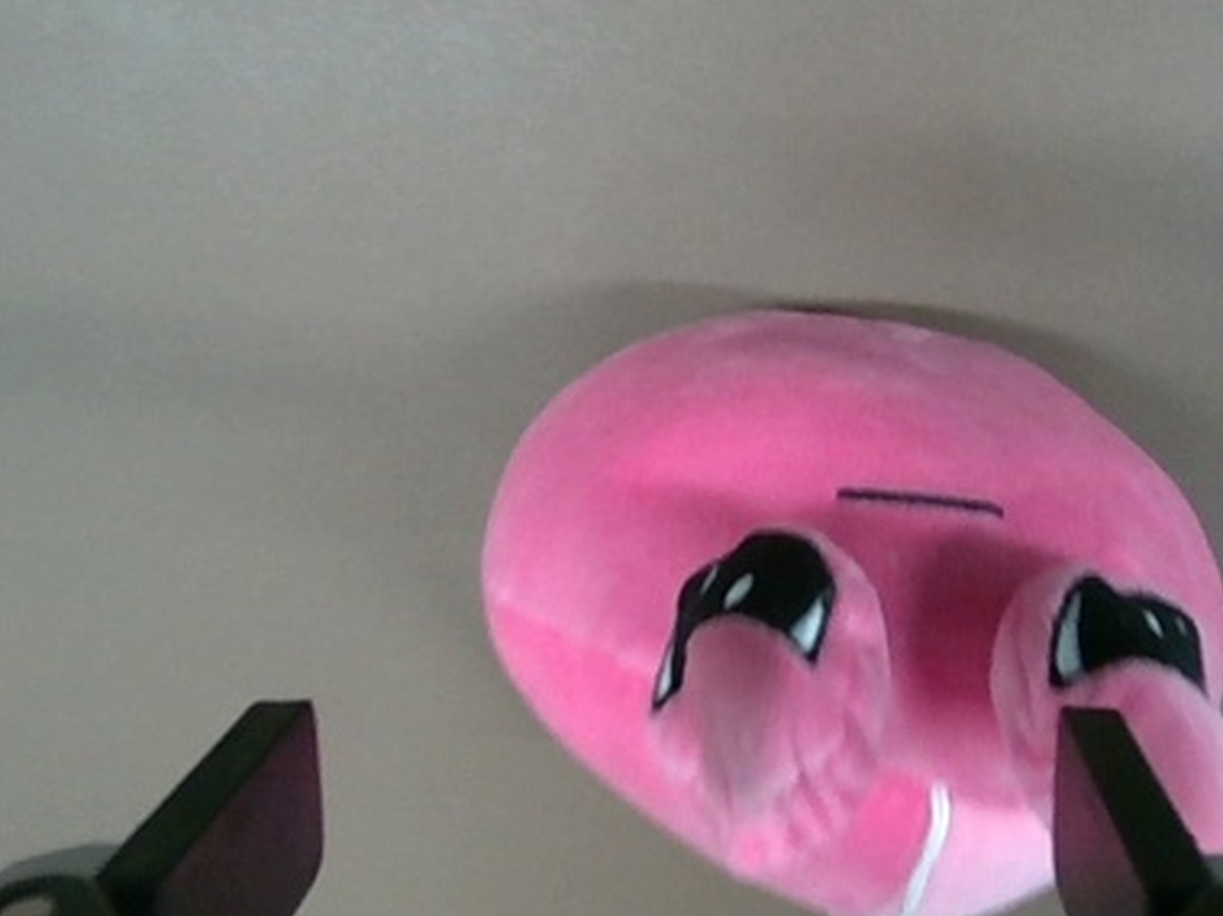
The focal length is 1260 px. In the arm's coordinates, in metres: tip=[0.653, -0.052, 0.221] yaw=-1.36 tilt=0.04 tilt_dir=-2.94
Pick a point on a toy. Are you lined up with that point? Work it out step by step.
Toy: pixel (814, 566)
Going straight down, the gripper lands at: (704, 637)
Error right in the image ≈ 0.019 m
Error up in the image ≈ 0.008 m
Image right, in the arm's axes = (cos(yaw), sin(yaw)) = (cos(-1.36), sin(-1.36)) = (0.209, -0.978)
Image up, in the arm's axes = (-sin(yaw), cos(yaw)) = (0.978, 0.209)
Move = error right · image right + error up · image up = 0.019 · (0.209, -0.978) + 0.008 · (0.978, 0.209) = (0.012, -0.017) m
New position = tip + move = (0.653, -0.052) + (0.012, -0.017) = (0.665, -0.069) m
Distance to move = √(0.012² + (-0.017)²) = 0.021 m
Lined up (within 0.02 m)? 0.021 ≥ 0.02, so no
